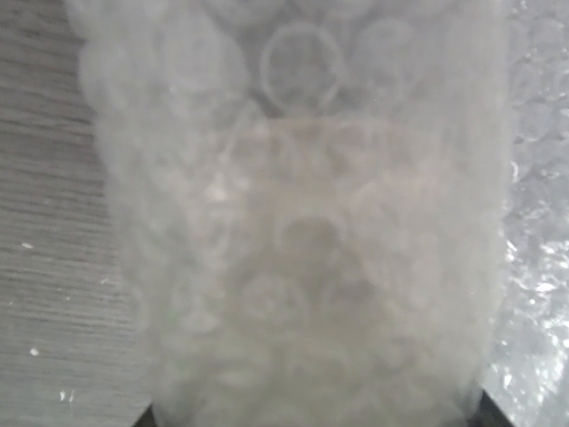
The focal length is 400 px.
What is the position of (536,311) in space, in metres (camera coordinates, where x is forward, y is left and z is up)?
(0.121, -0.077, -0.027)

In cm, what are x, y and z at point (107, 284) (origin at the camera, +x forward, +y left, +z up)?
(11.7, 4.9, -1.8)

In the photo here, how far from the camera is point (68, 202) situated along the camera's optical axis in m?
0.107

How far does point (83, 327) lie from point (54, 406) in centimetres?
3.0

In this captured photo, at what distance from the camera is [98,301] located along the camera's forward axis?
0.119m

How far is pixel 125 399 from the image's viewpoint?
0.134 meters

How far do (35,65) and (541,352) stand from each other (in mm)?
161

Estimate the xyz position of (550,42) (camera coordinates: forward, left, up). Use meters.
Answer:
(0.089, -0.063, 0.038)

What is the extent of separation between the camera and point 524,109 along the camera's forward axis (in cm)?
9.6

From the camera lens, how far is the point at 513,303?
120 mm

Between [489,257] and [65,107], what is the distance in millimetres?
117

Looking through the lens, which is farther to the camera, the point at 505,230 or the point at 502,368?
the point at 502,368

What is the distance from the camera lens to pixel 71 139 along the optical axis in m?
0.101

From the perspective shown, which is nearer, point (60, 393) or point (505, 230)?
point (505, 230)

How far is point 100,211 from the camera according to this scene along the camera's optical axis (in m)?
0.109

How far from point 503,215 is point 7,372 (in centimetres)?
14.9

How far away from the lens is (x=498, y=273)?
0.115 metres

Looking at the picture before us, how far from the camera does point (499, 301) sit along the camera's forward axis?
0.120m

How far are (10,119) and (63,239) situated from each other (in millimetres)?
31

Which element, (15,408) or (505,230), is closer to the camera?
(505,230)

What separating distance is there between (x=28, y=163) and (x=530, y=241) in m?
0.134
